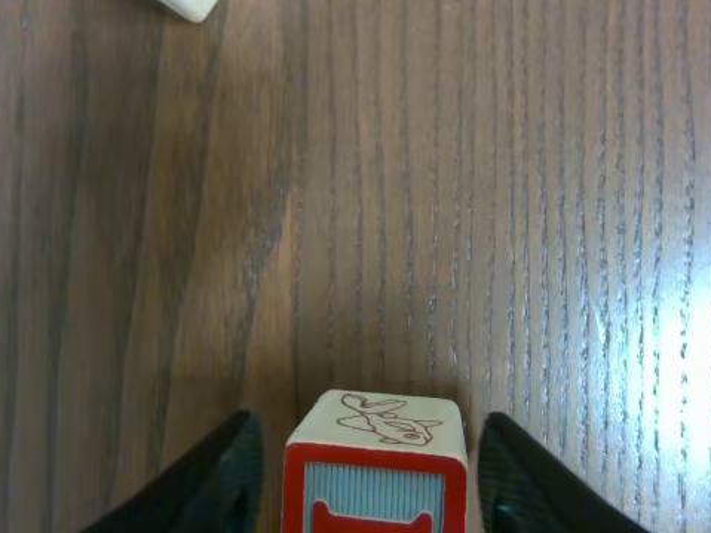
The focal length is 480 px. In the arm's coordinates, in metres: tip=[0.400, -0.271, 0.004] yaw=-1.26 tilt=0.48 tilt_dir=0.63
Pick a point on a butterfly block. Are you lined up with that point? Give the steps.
Butterfly block: at (377, 456)
Spot straight below the gripper: (361, 437)
Error right in the picture ≈ 0.006 m
Error up in the picture ≈ 0.003 m
Picture right, in the arm's axes = (cos(yaw), sin(yaw)) = (cos(-1.26), sin(-1.26)) = (0.306, -0.952)
Picture up, in the arm's axes = (-sin(yaw), cos(yaw)) = (0.952, 0.306)
Move = error right × picture right + error up × picture up = 0.006 × (0.306, -0.952) + 0.003 × (0.952, 0.306) = (0.005, -0.005) m
New position = tip + move = (0.400, -0.271) + (0.005, -0.005) = (0.405, -0.276) m
Length of the move = √(0.005² + (-0.005)²) = 0.007 m
Lined up (within 0.02 m)? 0.007 < 0.02, so yes
